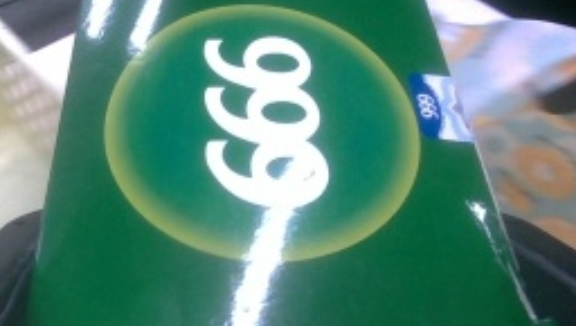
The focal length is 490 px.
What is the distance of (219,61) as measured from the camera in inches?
3.32

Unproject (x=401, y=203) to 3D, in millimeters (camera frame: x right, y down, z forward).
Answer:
(16, 6, 75)

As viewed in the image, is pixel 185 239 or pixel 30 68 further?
pixel 30 68

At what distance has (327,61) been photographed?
88mm

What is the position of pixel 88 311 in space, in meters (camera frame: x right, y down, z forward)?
(-0.026, 0.019, 0.060)

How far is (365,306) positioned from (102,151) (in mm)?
44

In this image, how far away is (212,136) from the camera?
0.249 ft

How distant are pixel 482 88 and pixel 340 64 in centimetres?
17.7

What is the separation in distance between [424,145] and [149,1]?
55 mm

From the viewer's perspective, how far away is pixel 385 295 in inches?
2.65

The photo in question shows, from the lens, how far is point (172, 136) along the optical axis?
0.246ft

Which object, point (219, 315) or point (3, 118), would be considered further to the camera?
point (3, 118)

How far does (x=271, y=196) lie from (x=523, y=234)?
4.3 centimetres

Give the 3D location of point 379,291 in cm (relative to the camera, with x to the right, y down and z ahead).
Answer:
(1.2, 1.7, 6.7)

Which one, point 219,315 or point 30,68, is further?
point 30,68

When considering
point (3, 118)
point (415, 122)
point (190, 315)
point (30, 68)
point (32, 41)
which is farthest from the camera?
point (32, 41)

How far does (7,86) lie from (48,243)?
246 mm

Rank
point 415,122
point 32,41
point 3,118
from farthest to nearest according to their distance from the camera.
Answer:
point 32,41 > point 3,118 > point 415,122

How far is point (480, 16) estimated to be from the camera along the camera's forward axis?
49.0 cm

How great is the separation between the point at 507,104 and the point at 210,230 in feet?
0.703

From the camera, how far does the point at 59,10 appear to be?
4.417 ft

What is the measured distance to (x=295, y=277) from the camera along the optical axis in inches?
2.61

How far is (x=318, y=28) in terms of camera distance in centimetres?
9.2
